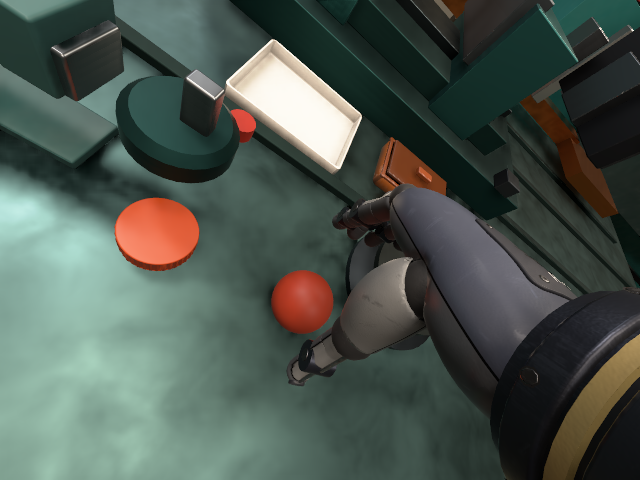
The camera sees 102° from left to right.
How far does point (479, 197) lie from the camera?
498 mm

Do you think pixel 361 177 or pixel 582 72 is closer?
pixel 361 177

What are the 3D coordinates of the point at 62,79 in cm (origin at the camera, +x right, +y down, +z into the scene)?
(-13.5, -8.4, 13.7)

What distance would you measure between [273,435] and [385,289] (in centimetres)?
19.3

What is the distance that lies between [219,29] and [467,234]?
407 millimetres

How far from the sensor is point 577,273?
71.1 cm

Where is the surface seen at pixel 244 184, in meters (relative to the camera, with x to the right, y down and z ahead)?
(-0.080, -0.059, 0.279)

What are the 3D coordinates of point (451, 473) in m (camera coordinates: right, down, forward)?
(0.145, 0.257, 0.288)

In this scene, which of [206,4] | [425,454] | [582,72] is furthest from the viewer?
[582,72]

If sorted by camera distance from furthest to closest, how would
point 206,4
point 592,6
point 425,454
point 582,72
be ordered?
point 592,6
point 582,72
point 206,4
point 425,454

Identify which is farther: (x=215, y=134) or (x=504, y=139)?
(x=504, y=139)

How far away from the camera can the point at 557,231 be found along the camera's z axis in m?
0.744

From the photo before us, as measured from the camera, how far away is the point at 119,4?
275mm

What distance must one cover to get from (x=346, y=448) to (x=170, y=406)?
158 mm

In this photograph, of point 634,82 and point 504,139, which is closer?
point 634,82

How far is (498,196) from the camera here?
483 mm

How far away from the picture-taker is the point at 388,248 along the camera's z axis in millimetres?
300

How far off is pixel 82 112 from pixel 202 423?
0.861 ft

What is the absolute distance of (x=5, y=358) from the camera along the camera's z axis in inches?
6.14

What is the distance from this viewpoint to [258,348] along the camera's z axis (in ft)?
0.755

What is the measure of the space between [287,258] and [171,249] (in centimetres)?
10.9

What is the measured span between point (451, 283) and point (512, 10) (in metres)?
0.450

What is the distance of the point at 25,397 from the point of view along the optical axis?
155 millimetres
